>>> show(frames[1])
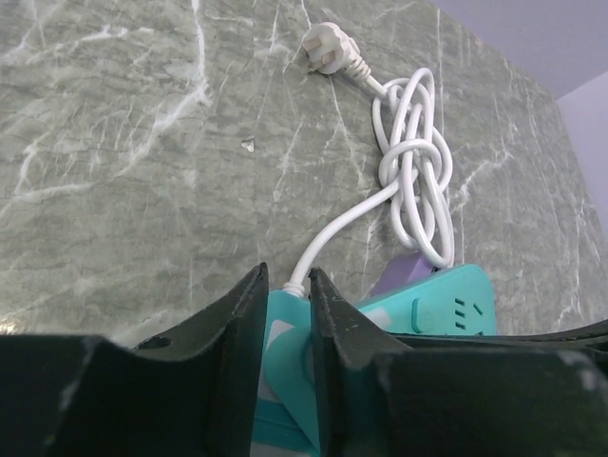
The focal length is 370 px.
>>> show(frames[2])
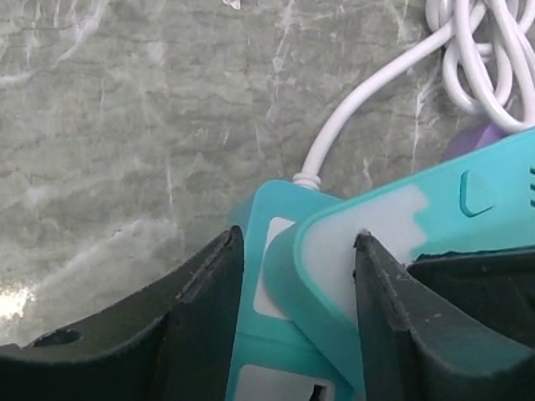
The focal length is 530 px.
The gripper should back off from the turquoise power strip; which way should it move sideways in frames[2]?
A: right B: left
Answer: B
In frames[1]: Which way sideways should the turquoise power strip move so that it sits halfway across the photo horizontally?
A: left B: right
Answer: A
